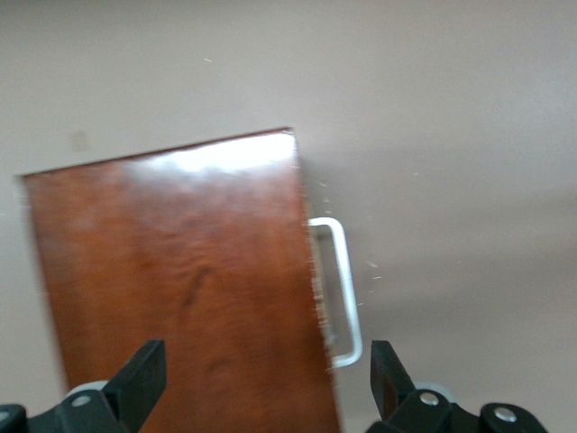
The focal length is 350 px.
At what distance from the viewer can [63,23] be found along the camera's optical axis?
0.508m

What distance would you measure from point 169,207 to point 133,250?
0.052 metres

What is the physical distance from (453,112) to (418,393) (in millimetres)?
505

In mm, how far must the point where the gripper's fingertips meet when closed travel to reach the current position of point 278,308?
160

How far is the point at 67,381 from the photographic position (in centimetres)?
32.7

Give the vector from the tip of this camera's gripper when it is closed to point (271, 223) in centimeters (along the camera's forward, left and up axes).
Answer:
(15.5, 0.7, 6.0)

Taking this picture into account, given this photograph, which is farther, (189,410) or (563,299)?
(563,299)

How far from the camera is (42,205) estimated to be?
0.319 metres

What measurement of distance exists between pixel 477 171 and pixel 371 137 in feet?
0.552

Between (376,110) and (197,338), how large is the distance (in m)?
0.397

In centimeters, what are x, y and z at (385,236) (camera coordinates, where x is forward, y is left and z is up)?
(53.0, -14.3, -2.5)

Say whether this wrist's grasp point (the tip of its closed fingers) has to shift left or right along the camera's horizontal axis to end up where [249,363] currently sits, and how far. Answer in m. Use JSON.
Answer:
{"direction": "left", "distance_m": 0.029}

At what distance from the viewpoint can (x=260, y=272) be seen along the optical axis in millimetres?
322

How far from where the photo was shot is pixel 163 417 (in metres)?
0.329

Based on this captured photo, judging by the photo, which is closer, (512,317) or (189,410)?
(189,410)

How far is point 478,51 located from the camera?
513 mm

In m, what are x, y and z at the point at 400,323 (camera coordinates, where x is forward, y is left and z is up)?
(0.538, -0.169, -0.159)

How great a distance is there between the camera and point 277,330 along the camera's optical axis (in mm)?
325

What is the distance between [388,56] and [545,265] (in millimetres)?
399

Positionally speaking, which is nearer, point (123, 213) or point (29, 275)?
point (123, 213)

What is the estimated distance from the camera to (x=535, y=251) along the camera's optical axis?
1.742 feet

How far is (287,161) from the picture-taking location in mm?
316

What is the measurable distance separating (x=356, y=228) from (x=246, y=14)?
0.354 m

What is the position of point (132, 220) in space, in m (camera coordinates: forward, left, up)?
(0.319, 0.145, 0.000)

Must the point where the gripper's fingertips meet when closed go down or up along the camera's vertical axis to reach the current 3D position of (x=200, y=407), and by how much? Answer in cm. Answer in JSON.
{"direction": "down", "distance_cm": 11.5}
